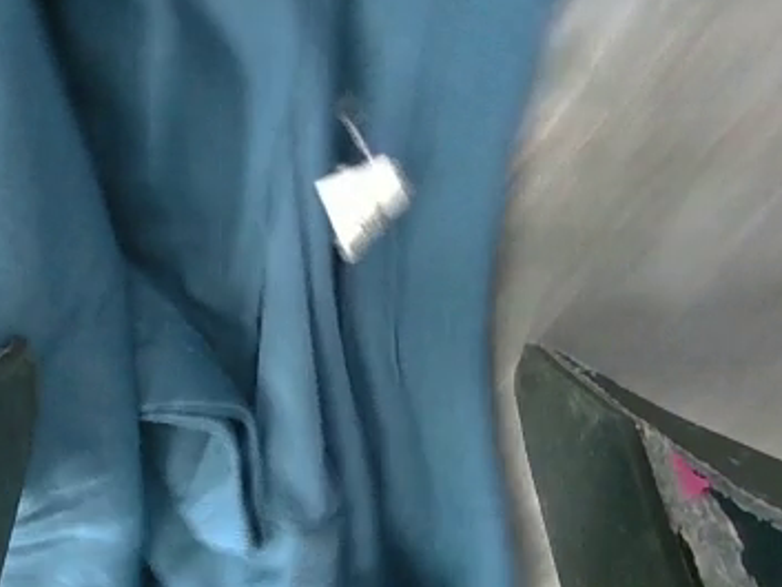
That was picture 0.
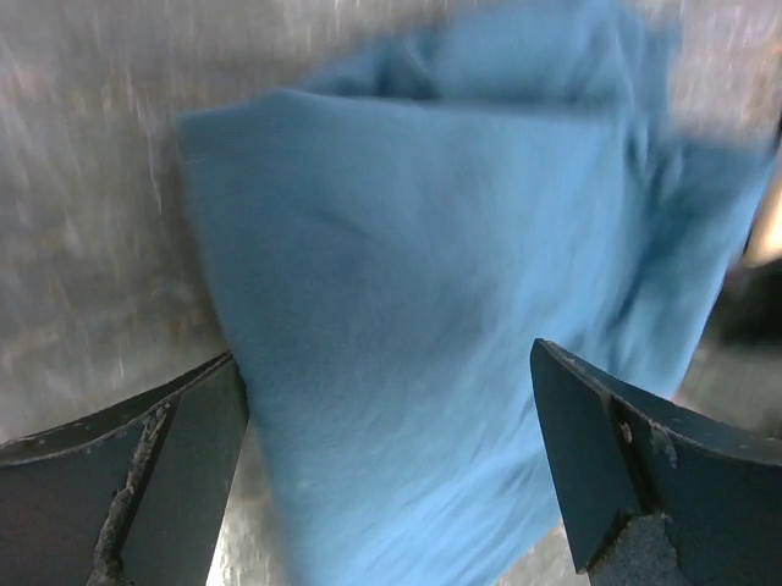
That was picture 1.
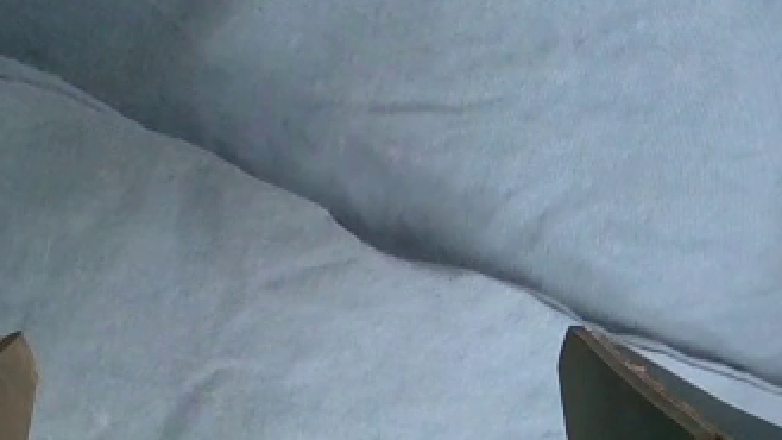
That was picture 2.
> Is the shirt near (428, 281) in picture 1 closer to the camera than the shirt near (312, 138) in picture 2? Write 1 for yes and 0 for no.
1
